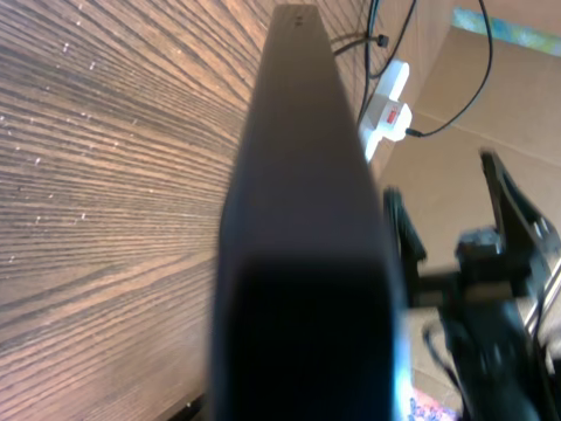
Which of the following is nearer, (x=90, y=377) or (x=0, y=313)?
(x=90, y=377)

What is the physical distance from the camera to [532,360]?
25.8 centimetres

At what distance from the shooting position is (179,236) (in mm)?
263

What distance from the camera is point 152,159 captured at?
208mm

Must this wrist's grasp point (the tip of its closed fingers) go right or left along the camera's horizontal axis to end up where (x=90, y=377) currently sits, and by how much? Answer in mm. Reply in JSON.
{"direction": "left", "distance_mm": 41}

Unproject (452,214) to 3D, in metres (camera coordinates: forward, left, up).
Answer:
(0.866, -0.401, -0.009)

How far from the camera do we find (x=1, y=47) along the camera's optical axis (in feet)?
0.41

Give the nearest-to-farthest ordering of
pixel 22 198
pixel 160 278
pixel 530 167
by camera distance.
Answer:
pixel 22 198 → pixel 160 278 → pixel 530 167

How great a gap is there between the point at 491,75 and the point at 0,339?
97.3 cm

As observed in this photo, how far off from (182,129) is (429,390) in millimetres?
911

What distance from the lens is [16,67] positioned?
13.1 centimetres

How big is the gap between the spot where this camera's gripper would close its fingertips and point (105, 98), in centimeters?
13.4

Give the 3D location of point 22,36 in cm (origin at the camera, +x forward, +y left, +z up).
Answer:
(12.8, 8.6, 5.8)

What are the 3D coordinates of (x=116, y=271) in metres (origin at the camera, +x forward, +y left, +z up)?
(0.223, 0.095, -0.035)

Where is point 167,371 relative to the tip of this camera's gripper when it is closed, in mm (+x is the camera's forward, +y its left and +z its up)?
(247, 103, -110)

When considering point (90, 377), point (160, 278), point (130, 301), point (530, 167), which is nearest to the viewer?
point (90, 377)

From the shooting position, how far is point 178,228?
0.845 ft

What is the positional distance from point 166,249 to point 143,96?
0.11 meters

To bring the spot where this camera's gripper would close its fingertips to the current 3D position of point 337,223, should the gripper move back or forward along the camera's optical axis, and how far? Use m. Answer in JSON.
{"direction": "back", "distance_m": 0.053}

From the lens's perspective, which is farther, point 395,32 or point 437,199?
point 437,199

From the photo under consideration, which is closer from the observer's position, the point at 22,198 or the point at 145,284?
the point at 22,198

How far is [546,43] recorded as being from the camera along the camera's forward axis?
788mm

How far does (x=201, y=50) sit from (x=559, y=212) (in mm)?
877

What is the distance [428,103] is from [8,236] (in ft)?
2.98

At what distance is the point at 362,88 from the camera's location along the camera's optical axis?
0.47 m

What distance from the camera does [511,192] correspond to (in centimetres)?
26.0

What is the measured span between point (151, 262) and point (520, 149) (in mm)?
857
